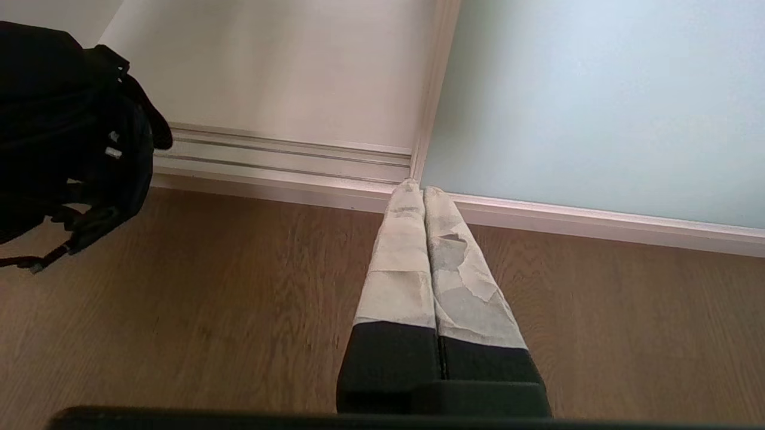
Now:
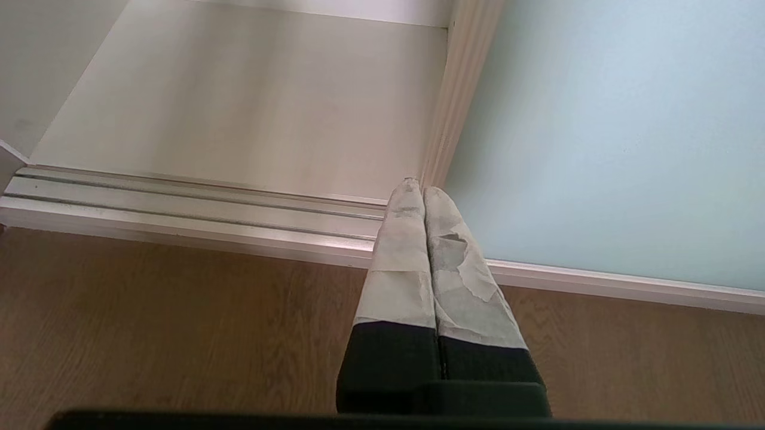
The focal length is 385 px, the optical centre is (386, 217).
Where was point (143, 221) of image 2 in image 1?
[161, 164]
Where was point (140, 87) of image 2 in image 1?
[155, 47]
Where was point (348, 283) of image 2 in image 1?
[351, 224]
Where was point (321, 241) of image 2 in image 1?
[327, 182]
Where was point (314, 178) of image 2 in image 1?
[319, 127]
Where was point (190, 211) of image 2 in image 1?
[205, 156]
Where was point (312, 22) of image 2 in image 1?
out of view
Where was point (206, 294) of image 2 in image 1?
[219, 233]
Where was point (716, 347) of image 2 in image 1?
[692, 282]
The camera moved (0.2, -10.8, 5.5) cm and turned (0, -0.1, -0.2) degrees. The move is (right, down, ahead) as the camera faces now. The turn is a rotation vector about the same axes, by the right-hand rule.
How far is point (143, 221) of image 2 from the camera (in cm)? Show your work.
In image 1: (161, 164)
Lens distortion: small
Without the rotation = (161, 164) rotated by (0, 0.1, 0.2) degrees = (162, 163)
Parallax in y = 163 - 221 = -58 px
Pixels from centre = 163 - 217 = -54 px
Depth = (focal length * move down - pixels from centre * move ahead) / parallax = (385 * (-10.8) - (-54) * 5.5) / (-58) = (-4158 - (-297)) / (-58) = -3861 / (-58) = 66.6 cm
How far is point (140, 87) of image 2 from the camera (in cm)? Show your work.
In image 1: (155, 47)
Lens distortion: small
Without the rotation = (155, 47) rotated by (0, 0.1, 0.2) degrees = (157, 46)
Parallax in y = 46 - 87 = -41 px
Pixels from centre = 46 - 217 = -171 px
Depth = (focal length * move down - pixels from centre * move ahead) / parallax = (385 * (-10.8) - (-171) * 5.5) / (-41) = (-4158 - (-940.5)) / (-41) = -3217.5 / (-41) = 78.5 cm
